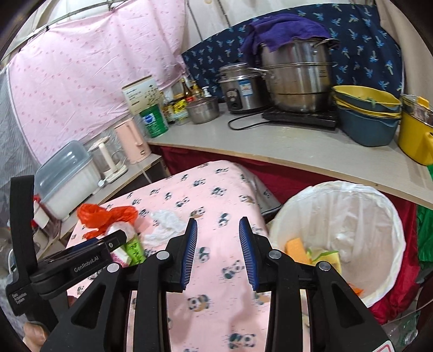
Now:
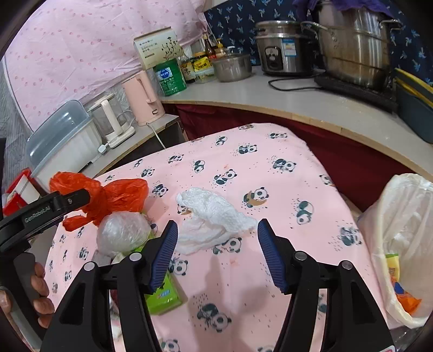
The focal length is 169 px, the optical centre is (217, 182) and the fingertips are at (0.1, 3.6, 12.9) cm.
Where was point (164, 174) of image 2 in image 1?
[147, 202]
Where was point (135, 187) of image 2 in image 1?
[129, 212]
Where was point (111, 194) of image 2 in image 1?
[115, 216]
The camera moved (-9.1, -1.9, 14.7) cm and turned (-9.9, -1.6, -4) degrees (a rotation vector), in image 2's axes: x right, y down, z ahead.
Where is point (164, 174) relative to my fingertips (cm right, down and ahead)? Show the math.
In image 1: (147, 202)
Lens distortion: too large to triangulate
Depth ≈ 32.9 cm
Right of the camera ≈ -10.8 cm
Down from the camera ≈ -1.6 cm
From the fingertips = (right, down, depth) − fingertips = (-10.8, -1.6, 32.9) − (0.1, 3.6, 12.9) = (-10.9, -5.2, 20.0) cm
Is that point where the fingertips would close? no
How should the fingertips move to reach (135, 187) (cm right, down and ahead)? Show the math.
In image 1: (129, 212)
Lens distortion: too large to triangulate
Depth ≈ 22.4 cm
Right of the camera ≈ -11.9 cm
Down from the camera ≈ 0.8 cm
From the fingertips = (right, down, depth) − fingertips = (-11.9, 0.8, 22.4) − (0.1, 3.6, 12.9) = (-12.0, -2.8, 9.5) cm
Is that point where the fingertips would close? no
